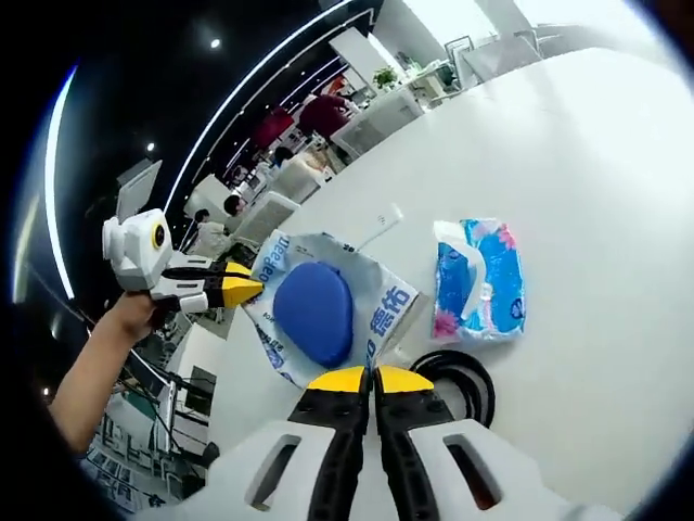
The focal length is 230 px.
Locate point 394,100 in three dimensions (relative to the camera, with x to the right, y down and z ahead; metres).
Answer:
(0.118, -0.744, 0.843)

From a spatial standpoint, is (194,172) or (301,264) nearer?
(301,264)

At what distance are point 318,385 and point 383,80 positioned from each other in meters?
3.548

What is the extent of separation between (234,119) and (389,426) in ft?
18.382

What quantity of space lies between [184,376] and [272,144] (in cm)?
300.3

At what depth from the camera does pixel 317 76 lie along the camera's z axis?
393.8cm

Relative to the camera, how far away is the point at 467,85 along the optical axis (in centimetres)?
115.3

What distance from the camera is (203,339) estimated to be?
5.392 ft

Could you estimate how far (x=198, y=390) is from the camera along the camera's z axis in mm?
686

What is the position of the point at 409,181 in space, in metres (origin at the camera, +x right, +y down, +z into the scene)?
(0.097, -0.196, 0.511)

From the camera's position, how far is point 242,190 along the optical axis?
3257 mm

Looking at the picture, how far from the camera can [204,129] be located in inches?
111.05

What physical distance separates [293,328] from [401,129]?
0.918m

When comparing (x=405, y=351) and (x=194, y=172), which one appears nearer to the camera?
(x=405, y=351)

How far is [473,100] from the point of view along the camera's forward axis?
600mm

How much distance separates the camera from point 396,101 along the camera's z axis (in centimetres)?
84.6
